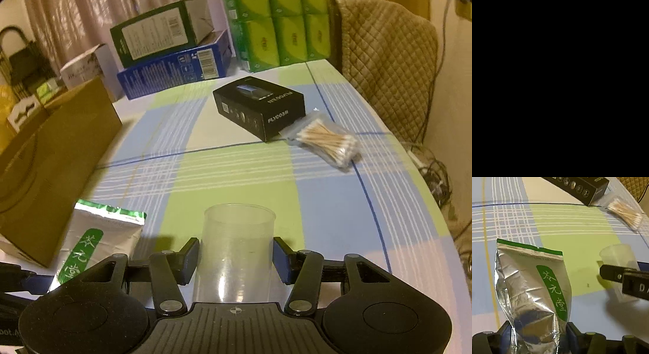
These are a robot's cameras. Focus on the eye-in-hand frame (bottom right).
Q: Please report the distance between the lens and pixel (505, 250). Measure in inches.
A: 6.1 in
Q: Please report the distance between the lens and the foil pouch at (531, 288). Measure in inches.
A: 5.5 in
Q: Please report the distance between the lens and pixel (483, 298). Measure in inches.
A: 6.9 in
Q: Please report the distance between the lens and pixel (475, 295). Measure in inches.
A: 6.9 in
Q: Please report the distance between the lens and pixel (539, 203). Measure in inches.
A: 11.6 in
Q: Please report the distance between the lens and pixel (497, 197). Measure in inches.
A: 10.7 in
